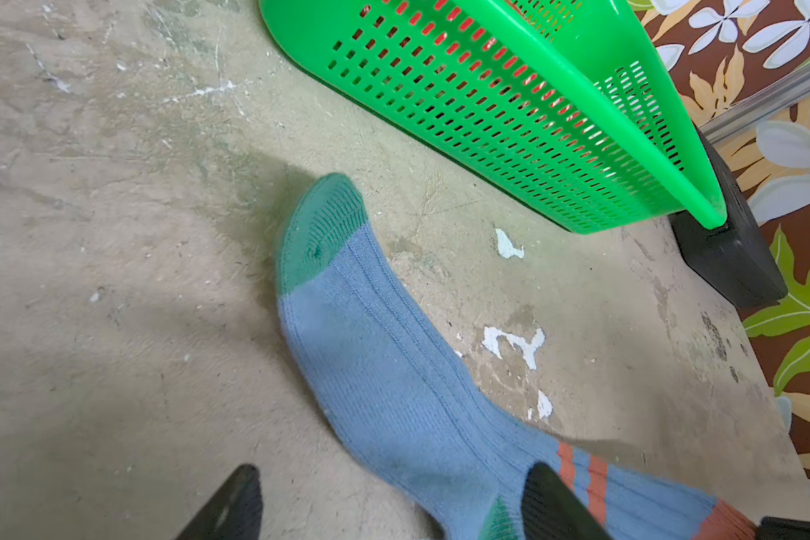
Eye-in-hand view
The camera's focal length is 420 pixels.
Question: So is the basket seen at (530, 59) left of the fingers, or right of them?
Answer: right

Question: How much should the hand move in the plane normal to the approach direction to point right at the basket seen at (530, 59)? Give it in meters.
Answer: right: 0.054m, up: 0.076m

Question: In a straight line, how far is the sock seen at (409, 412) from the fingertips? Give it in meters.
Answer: 0.080m

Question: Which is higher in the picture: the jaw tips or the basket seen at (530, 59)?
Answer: the basket seen at (530, 59)

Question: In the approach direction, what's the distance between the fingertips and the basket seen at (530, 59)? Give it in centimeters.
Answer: 12.6cm

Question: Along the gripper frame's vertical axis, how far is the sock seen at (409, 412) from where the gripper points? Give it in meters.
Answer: down: 0.046m

